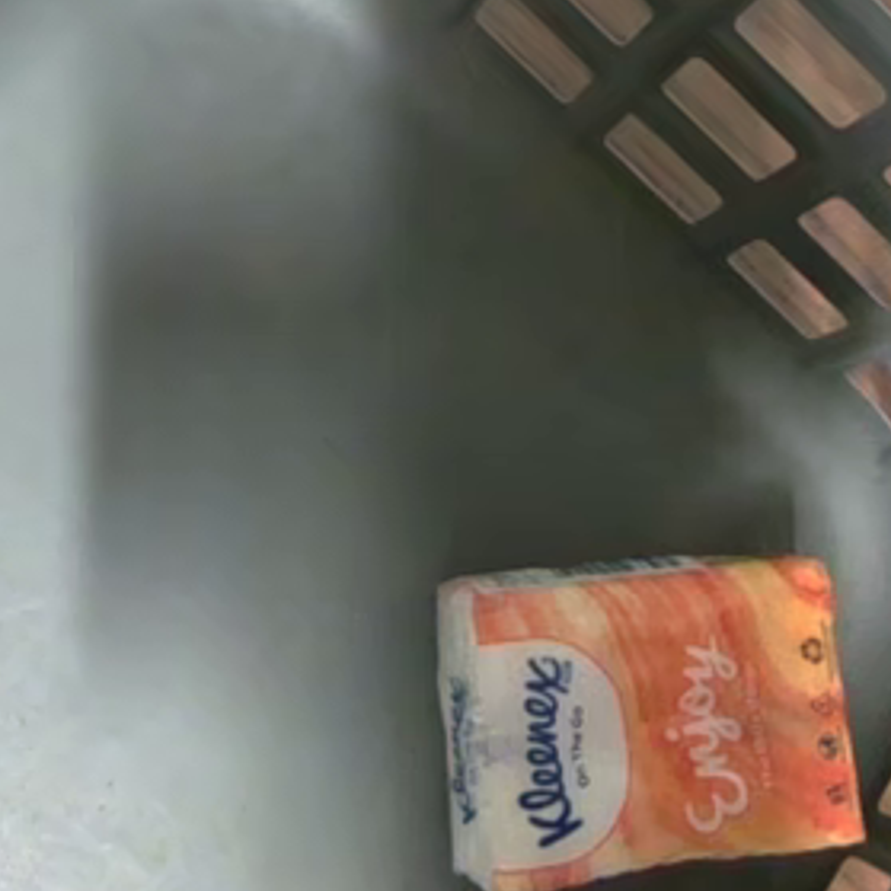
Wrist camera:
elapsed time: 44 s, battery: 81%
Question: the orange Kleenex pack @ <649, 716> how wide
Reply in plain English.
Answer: For the orange Kleenex pack @ <649, 716>, the width is 0.051 m.

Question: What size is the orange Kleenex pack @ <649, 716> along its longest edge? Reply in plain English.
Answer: End to end, the orange Kleenex pack @ <649, 716> spans about 0.074 m.

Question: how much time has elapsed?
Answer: 44 s

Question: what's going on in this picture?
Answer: it's a close-up looking down at a dark slotted container or surface, with a small packet lying at the lower right and a blurry grey area on the left.

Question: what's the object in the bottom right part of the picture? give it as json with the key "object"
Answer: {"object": "kleenex tissue pack"}

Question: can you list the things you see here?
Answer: a pack of tissues, a dark slotted surface like a basket, and a blurry grey shape on the left.

